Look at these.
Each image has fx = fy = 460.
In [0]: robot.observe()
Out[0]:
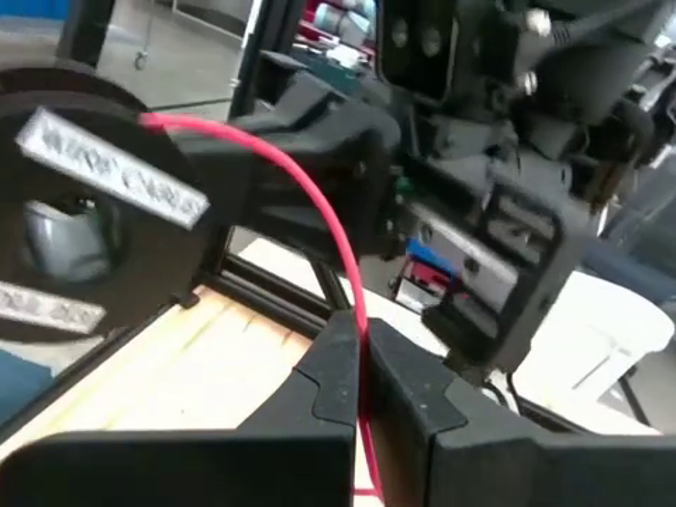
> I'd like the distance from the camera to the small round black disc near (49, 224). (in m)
0.099 m
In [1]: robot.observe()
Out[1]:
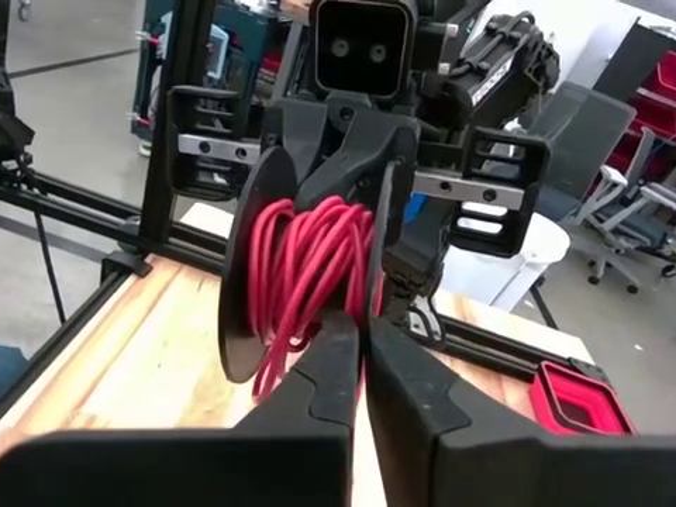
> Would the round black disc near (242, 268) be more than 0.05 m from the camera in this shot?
Yes
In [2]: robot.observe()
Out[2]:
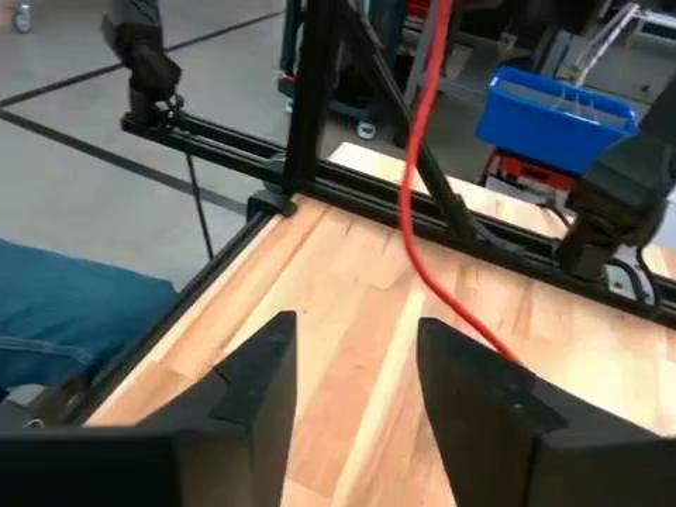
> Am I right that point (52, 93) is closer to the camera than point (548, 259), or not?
No
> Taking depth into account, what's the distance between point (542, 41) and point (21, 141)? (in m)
2.704 m
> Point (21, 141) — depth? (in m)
1.909 m
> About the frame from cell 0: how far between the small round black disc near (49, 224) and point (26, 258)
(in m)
0.010 m
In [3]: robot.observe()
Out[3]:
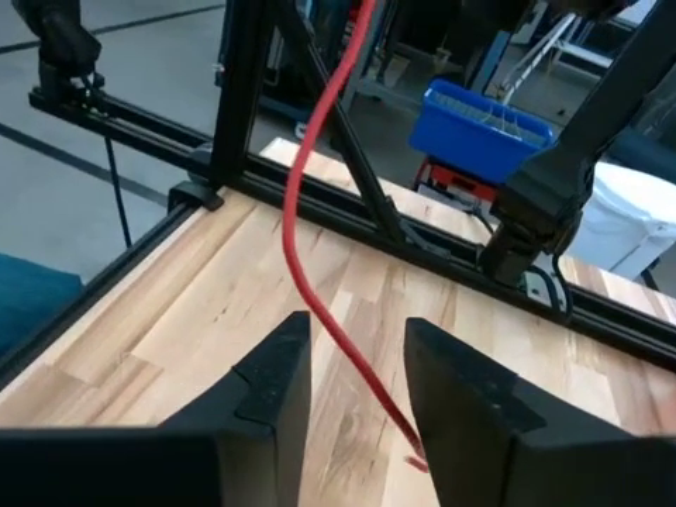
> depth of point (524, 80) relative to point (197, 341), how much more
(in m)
3.832 m
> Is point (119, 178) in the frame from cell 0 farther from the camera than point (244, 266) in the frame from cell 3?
No
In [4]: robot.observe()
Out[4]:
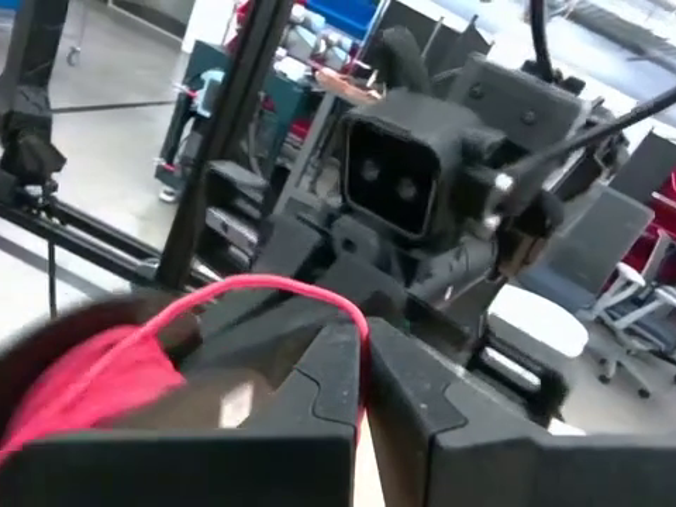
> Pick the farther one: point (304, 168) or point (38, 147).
Point (304, 168)
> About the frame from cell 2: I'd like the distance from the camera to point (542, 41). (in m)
2.592 m
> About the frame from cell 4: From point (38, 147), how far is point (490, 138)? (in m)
0.582 m
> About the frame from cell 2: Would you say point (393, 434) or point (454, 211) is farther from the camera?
Point (454, 211)
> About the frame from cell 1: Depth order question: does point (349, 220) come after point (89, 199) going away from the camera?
No
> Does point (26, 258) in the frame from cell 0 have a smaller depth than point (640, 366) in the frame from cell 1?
Yes
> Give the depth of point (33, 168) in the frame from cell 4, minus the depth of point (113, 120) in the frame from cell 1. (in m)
-2.163 m
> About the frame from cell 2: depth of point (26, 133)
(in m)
1.963 m
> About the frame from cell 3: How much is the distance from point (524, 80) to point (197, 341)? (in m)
4.546 m
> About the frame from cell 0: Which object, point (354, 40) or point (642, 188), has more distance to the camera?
Point (642, 188)
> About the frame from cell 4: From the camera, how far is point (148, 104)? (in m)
3.906 m
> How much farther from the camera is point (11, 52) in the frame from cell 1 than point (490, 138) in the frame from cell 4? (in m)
2.839 m
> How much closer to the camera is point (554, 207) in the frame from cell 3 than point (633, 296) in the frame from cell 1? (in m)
2.853 m
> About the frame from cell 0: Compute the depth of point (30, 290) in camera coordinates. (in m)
0.104 m
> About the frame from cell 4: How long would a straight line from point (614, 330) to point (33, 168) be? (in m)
3.608 m
